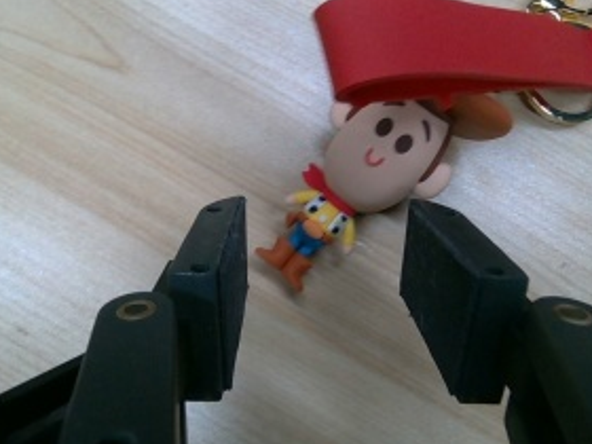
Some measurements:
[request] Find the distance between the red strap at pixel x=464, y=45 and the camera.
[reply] 8.8 cm
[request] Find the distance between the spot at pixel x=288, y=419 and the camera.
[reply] 12.6 cm
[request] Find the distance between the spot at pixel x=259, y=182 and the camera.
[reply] 13.4 cm
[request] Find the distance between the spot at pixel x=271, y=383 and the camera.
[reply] 12.7 cm
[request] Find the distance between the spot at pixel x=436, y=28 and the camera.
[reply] 8.5 cm
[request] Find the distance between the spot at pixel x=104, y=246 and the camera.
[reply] 13.1 cm
